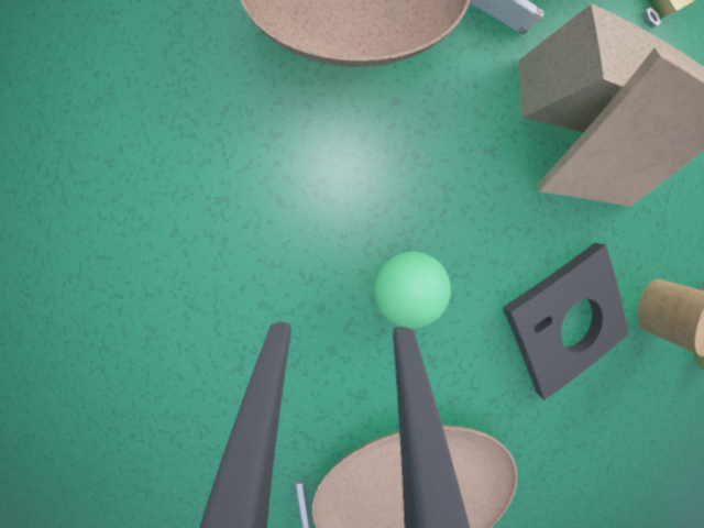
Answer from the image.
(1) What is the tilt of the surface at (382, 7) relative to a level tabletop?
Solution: 0 deg
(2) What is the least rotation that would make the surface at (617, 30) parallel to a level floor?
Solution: 0 deg
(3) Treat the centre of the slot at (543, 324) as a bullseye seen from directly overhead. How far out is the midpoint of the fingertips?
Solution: 128 millimetres
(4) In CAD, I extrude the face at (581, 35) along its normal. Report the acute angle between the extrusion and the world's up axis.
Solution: 90 deg
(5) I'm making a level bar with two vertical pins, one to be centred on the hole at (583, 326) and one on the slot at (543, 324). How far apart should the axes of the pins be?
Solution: 35 millimetres
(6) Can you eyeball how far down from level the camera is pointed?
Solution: 82 deg
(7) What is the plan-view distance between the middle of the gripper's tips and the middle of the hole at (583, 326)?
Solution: 162 millimetres
